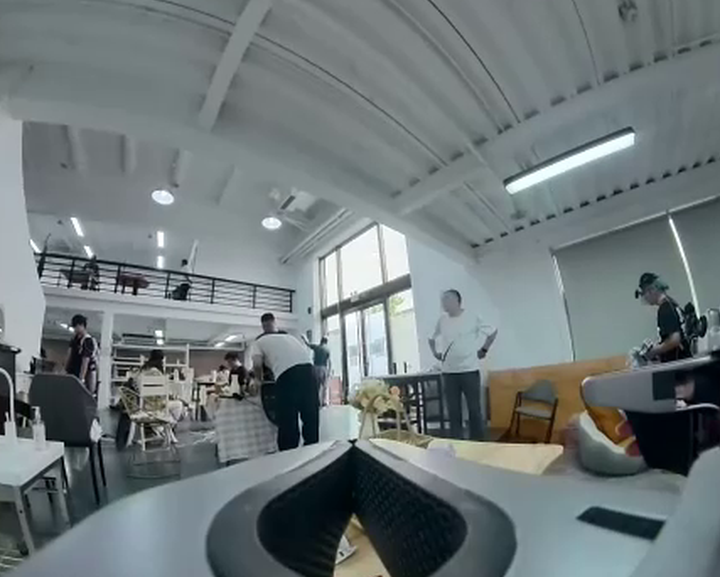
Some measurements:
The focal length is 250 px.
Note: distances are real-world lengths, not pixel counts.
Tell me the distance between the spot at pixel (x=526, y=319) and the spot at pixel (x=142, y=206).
about 7.63 m
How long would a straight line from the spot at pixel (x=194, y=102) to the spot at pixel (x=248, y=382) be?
about 2.26 m
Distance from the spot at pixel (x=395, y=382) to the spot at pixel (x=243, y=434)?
about 1.98 m
